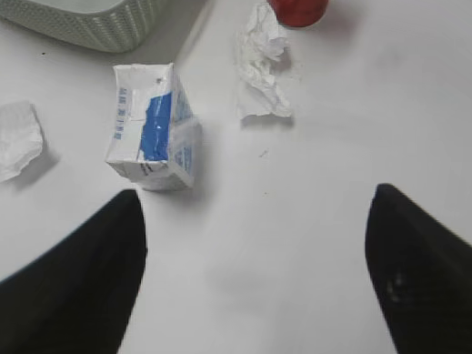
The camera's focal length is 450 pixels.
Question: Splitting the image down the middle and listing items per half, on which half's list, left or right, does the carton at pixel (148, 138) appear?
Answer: left

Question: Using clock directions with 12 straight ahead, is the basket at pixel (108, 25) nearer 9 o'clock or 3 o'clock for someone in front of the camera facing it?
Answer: 3 o'clock

